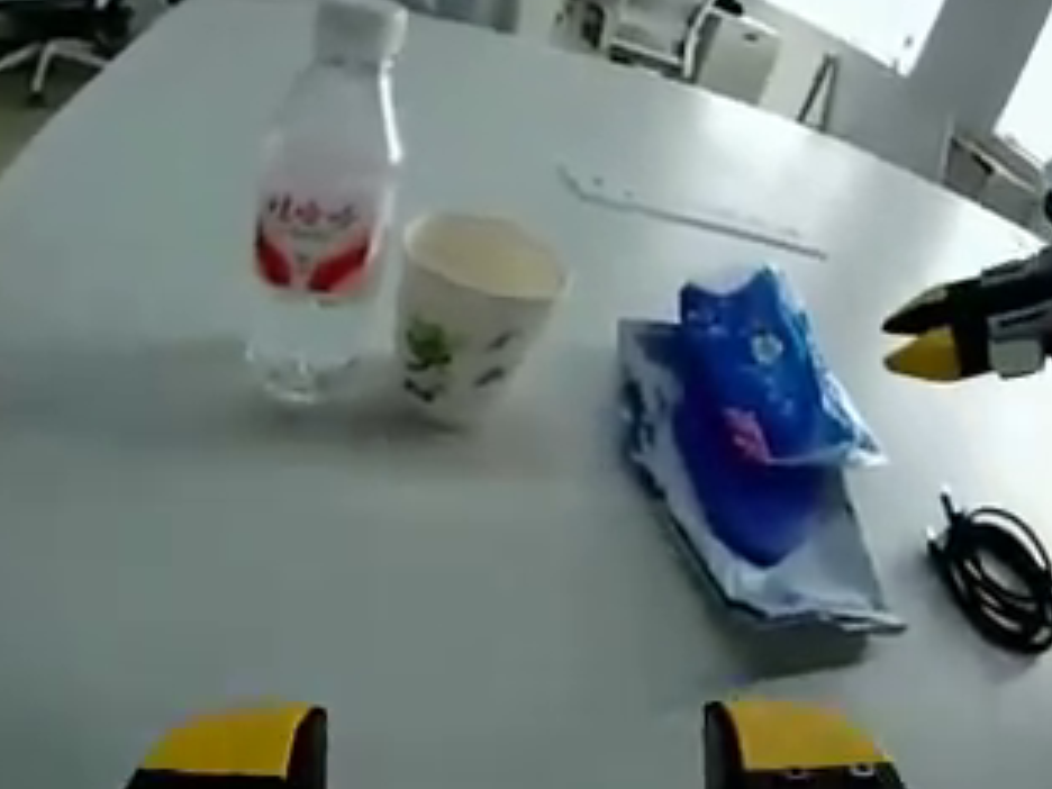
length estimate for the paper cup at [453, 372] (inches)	4
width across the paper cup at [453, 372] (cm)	6
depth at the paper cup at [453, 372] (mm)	304
